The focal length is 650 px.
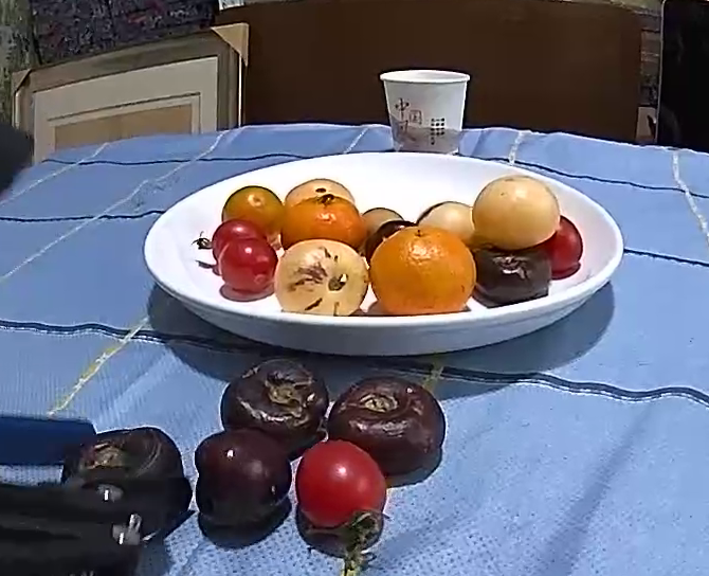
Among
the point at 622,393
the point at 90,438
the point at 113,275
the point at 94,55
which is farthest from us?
the point at 94,55

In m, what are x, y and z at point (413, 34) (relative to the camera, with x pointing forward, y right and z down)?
(1.301, 0.121, -0.542)

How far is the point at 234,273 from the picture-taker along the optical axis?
0.326m

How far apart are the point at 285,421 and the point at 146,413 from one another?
0.073 meters

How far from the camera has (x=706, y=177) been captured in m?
0.558

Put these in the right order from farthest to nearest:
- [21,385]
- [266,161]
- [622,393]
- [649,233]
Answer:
[266,161] → [649,233] → [21,385] → [622,393]

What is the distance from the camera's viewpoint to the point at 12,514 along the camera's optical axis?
0.118 meters

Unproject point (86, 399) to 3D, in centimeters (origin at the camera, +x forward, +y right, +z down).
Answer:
(27.4, -12.1, 4.6)

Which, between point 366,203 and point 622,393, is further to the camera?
point 366,203

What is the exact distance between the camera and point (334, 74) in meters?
1.361

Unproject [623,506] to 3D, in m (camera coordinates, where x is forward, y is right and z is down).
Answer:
(0.200, 0.093, 0.070)

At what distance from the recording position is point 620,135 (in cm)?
125.3

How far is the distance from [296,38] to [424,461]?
1305mm

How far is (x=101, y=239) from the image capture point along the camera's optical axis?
1.515 ft

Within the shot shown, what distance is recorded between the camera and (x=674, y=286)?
35.3 centimetres

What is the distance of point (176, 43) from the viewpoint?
1.403 metres

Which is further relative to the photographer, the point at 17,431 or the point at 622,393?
the point at 622,393

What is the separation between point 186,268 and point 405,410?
0.570 ft

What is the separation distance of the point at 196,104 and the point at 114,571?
1.395m

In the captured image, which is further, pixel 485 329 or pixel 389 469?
pixel 485 329

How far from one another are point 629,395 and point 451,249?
0.099 meters

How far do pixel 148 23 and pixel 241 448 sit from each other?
1.578 m

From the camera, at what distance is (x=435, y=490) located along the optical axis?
0.697ft
